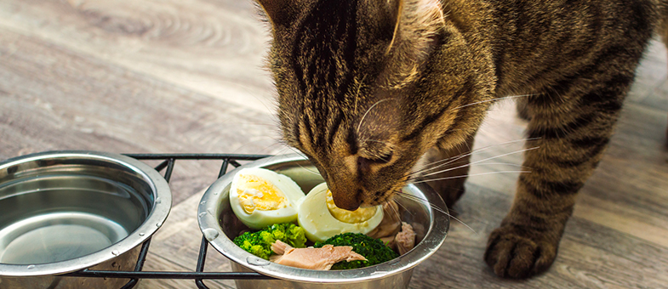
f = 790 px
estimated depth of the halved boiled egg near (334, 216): 51.6 centimeters
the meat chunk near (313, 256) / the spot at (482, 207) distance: 21.2 centimeters
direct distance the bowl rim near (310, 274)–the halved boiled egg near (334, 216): 8.8 centimeters
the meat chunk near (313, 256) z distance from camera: 46.1 centimeters
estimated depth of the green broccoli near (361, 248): 47.7 centimeters
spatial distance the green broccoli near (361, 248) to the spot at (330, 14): 14.2 centimeters
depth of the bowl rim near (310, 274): 43.3 centimeters
